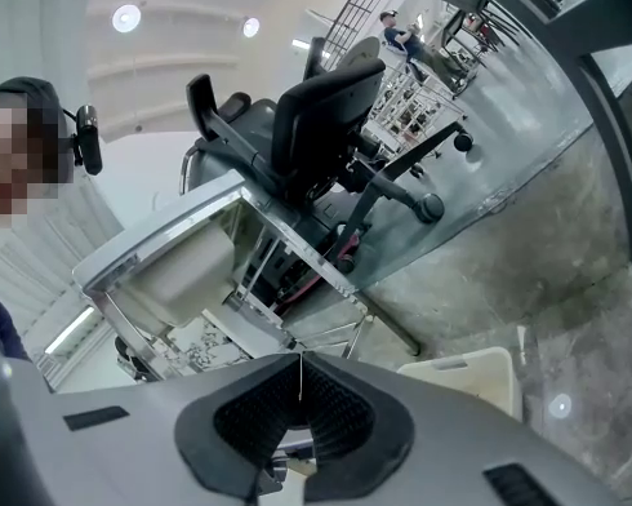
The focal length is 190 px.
**Question:** Estimate depth: point (363, 161). (Unit: mm) Roughly is fine. Number only.
**Answer:** 680

**Question:** Judge whether the steel sink stand at pixel (186, 262) lies more than 300 millimetres away from the camera. True or false?
**Answer:** True.

**Question:** How far away from the viewer does the office chair at pixel (328, 120) sit? (Unit: mm) Roughly is fine. Number only.
**Answer:** 464

**Question:** What's the camera's distance to point (388, 168)? (Unit: mm) Roughly is fine. Number only.
**Answer:** 640

**Question:** what is the distance from camera to point (357, 212) minus the distance to point (210, 88)
(Unit: mm) Roughly is fine. Number only.
**Answer:** 284

**Question:** Is the separation between point (172, 254) and the camera under 600 millimetres? True or false?
**Answer:** True.

